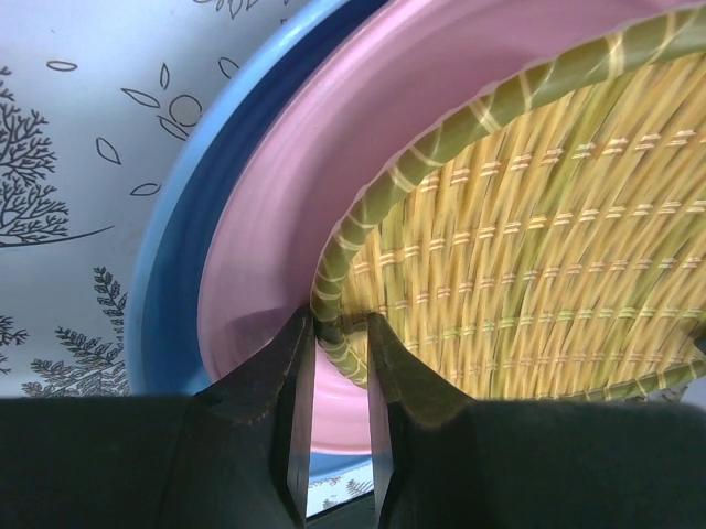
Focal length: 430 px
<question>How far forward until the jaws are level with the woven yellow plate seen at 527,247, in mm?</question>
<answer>~20 mm</answer>
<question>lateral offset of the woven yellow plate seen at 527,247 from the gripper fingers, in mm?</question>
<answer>Right by 65 mm</answer>
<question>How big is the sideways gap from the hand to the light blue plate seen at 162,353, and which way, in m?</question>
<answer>Left by 0.053 m</answer>
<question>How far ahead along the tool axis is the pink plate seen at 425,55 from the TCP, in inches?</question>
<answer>~0.9 in</answer>
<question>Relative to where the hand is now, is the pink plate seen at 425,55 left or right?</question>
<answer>Right</answer>
